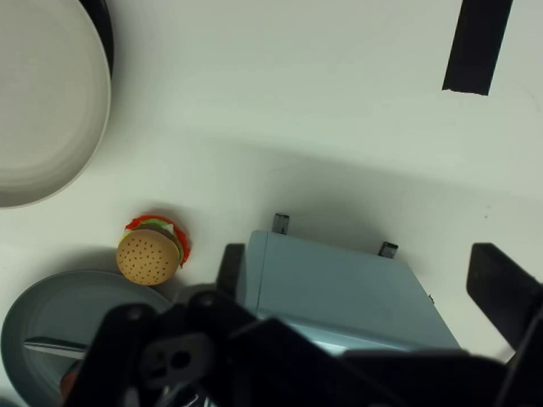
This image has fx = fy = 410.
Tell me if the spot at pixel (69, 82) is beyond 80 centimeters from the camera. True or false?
False
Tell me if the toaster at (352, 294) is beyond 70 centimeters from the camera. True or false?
False
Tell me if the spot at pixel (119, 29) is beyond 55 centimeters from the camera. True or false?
False
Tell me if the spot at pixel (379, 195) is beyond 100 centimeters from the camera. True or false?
False
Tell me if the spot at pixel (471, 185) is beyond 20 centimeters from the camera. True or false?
True
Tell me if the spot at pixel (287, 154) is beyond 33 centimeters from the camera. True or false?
True
